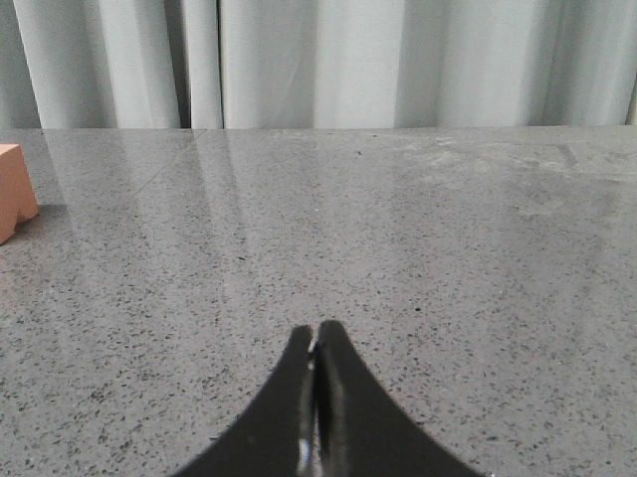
The front-to-back separation from the point at (x=304, y=412) back to the point at (x=360, y=206) is 13 in.
Measured from the camera, the point at (x=566, y=376) sits behind the point at (x=277, y=459) by 6 in.
From where the picture was taken, the point at (x=156, y=15) is about 24 in away.
The depth of the point at (x=366, y=97) is 25 in.
The Euclidean distance from the point at (x=304, y=412) to the point at (x=156, y=15) measures 25 in.
